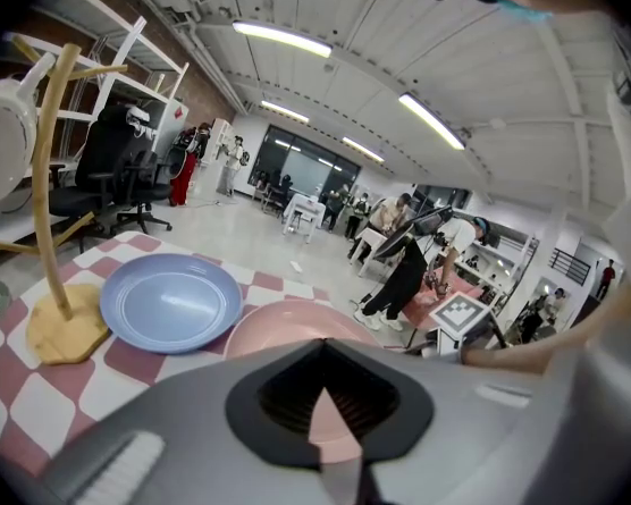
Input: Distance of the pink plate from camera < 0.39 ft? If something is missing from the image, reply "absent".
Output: No
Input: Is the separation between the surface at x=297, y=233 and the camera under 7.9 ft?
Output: No
